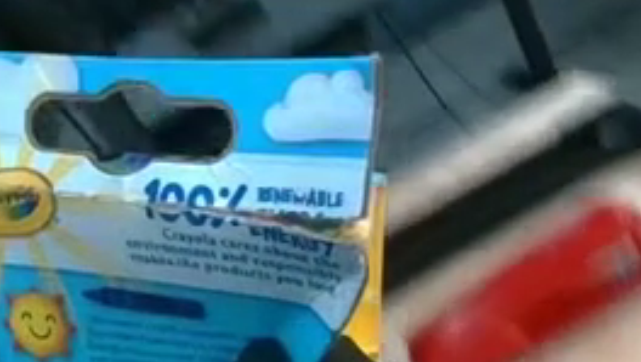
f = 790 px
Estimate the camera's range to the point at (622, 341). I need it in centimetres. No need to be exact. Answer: 49 cm.
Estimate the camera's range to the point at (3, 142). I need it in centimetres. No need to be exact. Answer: 11 cm.
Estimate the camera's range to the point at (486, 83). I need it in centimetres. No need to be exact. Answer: 309 cm.
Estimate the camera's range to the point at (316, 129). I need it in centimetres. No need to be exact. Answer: 11 cm.
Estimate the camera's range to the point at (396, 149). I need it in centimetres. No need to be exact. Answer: 301 cm.
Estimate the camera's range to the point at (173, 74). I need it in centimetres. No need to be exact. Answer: 11 cm.
